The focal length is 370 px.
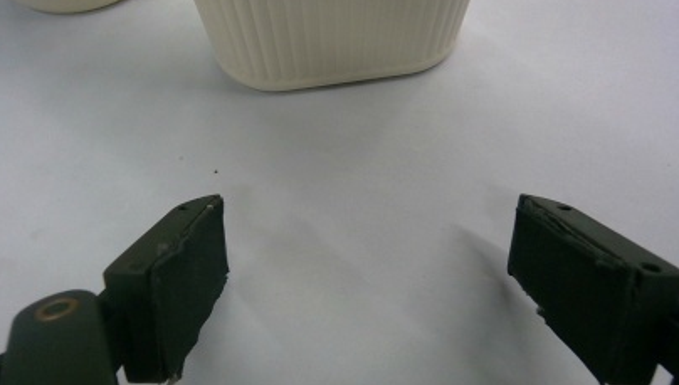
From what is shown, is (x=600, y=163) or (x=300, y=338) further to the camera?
(x=600, y=163)

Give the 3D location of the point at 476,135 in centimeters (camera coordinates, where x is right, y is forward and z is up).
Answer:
(4.8, 12.9, 2.0)

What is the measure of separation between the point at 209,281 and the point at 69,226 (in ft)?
0.225

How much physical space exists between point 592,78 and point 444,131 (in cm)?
6.5

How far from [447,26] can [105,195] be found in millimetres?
130

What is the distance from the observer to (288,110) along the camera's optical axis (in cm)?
13.5

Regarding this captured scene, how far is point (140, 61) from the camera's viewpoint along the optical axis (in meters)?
0.148

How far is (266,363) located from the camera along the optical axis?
0.098 meters

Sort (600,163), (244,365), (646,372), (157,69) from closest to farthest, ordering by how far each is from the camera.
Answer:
(646,372)
(244,365)
(600,163)
(157,69)

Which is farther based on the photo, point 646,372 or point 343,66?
point 343,66

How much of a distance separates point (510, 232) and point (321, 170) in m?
0.063

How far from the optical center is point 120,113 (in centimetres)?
13.6

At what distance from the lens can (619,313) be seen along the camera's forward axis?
0.061m

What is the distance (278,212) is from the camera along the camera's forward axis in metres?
0.117

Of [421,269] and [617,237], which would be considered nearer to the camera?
[617,237]

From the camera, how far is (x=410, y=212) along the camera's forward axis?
0.117 meters

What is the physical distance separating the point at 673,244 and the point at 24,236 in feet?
0.660

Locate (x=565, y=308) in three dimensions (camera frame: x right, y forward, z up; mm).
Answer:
(45, 72, -23)

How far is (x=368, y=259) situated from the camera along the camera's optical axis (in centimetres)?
11.0

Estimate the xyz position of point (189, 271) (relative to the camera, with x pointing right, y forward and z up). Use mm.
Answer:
(-30, 71, -16)

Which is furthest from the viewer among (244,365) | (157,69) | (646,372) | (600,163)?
(157,69)

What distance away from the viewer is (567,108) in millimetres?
134

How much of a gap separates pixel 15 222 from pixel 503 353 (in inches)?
6.05
